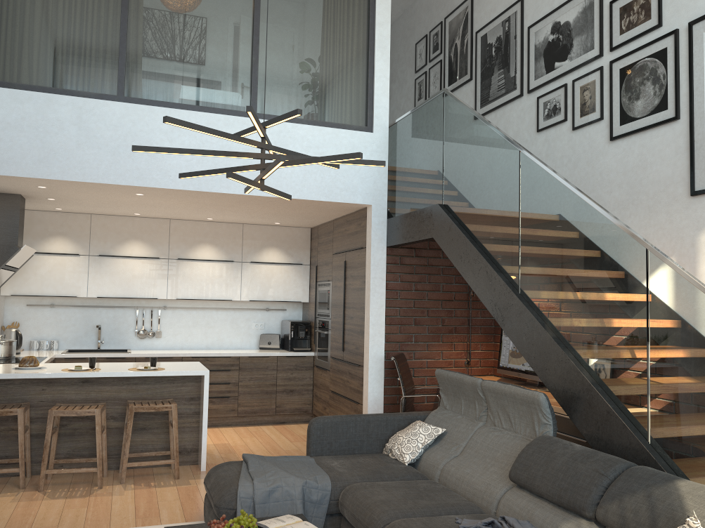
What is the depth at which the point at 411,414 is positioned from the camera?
459 centimetres

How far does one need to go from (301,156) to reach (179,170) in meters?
2.68

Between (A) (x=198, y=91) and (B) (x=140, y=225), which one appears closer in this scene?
(A) (x=198, y=91)

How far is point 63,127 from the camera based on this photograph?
5.07 meters

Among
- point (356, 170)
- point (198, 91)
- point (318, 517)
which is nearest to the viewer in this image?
point (318, 517)

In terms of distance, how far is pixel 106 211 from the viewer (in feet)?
22.5

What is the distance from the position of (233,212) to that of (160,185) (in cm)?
142

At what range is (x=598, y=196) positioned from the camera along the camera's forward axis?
197 inches

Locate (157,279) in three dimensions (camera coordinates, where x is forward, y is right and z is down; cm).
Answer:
(725, -226, 18)

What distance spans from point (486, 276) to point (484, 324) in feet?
6.97

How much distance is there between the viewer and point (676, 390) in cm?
284

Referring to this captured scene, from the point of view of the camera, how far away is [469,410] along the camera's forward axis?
4.24 meters

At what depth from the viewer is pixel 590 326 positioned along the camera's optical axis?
338cm

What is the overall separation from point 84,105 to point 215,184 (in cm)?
122

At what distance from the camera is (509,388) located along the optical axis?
3726 millimetres

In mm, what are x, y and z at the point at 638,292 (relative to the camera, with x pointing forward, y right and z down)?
(3074, 1410, 140)

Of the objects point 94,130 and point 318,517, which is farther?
point 94,130

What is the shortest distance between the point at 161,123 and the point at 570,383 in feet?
12.7

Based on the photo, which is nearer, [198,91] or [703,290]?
[703,290]

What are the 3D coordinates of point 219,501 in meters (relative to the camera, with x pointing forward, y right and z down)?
(3.47, -0.74, 1.32)

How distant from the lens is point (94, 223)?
23.1 feet

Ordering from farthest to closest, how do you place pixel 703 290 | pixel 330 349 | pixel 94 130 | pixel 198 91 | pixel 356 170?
pixel 330 349 → pixel 356 170 → pixel 198 91 → pixel 94 130 → pixel 703 290

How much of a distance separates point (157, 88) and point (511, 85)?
11.1 ft
